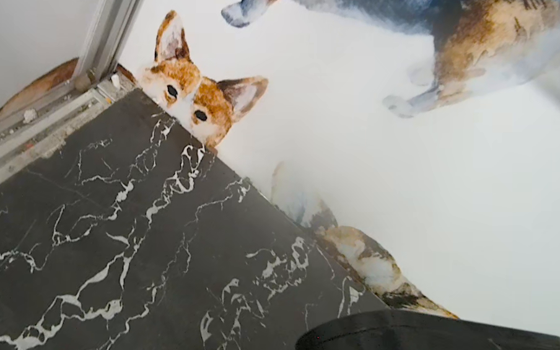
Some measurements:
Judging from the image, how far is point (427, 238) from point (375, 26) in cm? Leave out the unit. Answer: 22.7
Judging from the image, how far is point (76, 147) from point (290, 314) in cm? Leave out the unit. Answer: 26.5
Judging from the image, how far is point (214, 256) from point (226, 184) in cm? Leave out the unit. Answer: 10.0
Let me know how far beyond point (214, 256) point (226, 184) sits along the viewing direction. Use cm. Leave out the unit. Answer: 7.6
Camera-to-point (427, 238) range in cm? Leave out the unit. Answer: 52.2
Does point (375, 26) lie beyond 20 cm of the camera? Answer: yes
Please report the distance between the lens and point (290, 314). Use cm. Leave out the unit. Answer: 43.3
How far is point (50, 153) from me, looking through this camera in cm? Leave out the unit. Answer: 35.6
